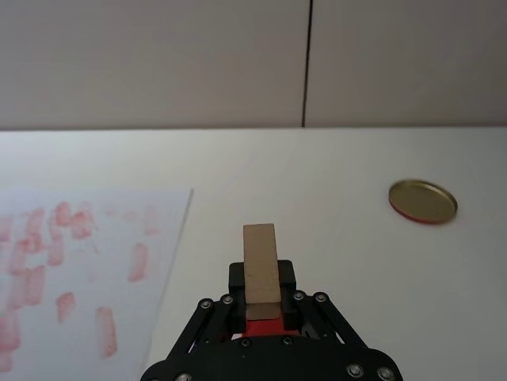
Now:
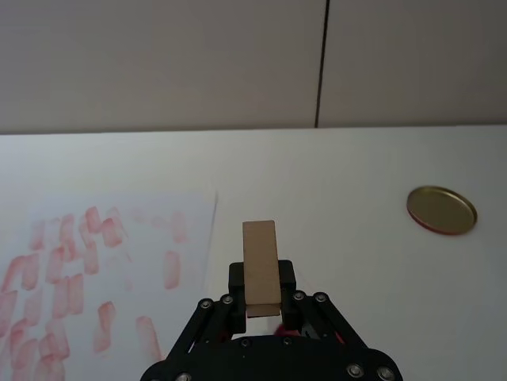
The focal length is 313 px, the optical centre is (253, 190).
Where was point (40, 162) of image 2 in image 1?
[18, 160]
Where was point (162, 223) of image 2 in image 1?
[133, 216]
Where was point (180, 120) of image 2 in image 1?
[161, 120]
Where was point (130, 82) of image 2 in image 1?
[111, 82]
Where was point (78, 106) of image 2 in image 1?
[60, 107]
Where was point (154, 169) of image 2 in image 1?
[131, 166]
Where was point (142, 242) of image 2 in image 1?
[111, 234]
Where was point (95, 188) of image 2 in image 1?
[70, 184]
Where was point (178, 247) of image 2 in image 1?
[148, 239]
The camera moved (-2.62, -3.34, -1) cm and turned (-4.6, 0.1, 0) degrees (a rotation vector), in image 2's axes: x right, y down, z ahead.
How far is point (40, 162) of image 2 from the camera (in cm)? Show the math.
Same point in image 1: (18, 160)
Lens distortion: small
Without the rotation = (18, 160) rotated by (4.6, -0.1, 0) degrees = (15, 134)
Disparity in y = 134 - 162 = -28 px
Pixels from centre = 134 - 190 = -56 px
Depth = (focal length × move down - pixels from centre × move ahead) / disparity = (313 × (-3.34) - (-56) × (-1)) / (-28) = (-1045.42 - 56) / (-28) = -1101.42 / (-28) = 39.3 cm
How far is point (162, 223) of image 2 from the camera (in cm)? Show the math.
Same point in image 1: (133, 216)
Lens distortion: small
Without the rotation = (133, 216) rotated by (4.6, -0.1, 0) degrees = (133, 191)
Disparity in y = 191 - 223 = -32 px
Pixels from centre = 191 - 190 = 1 px
Depth = (focal length × move down - pixels from centre × move ahead) / disparity = (313 × (-3.34) - 1 × (-1)) / (-32) = (-1045.42 - (-1)) / (-32) = -1044.42 / (-32) = 32.6 cm
